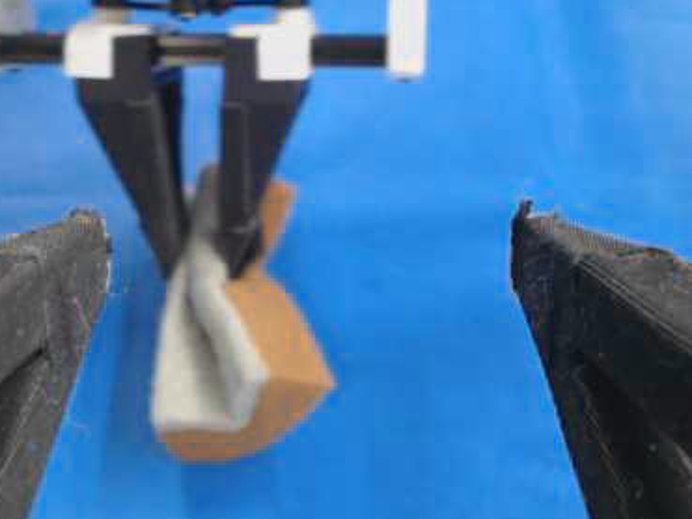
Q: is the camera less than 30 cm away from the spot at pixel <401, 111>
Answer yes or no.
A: no
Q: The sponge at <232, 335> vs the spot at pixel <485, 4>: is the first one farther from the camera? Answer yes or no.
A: no
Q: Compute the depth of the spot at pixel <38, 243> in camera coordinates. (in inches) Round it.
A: 6 in or so.
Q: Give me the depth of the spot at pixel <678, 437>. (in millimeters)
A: It's about 110 mm away.
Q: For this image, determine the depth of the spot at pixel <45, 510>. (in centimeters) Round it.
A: That's 38 cm.
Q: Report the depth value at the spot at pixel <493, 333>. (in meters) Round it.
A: Estimated at 0.41 m.
